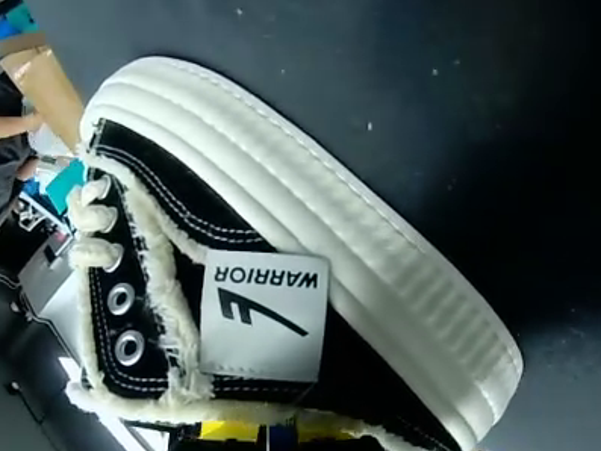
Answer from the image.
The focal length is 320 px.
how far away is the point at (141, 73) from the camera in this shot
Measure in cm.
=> I'd estimate 11.8 centimetres.
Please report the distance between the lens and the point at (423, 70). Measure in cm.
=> It's about 5.4 centimetres away.
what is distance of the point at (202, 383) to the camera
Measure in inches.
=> Roughly 3.3 inches from the viewpoint.
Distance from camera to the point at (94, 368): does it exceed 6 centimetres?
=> Yes
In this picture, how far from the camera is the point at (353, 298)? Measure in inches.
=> Somewhere near 3.6 inches.
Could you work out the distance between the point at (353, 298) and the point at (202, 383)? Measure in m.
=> 0.053 metres or so.
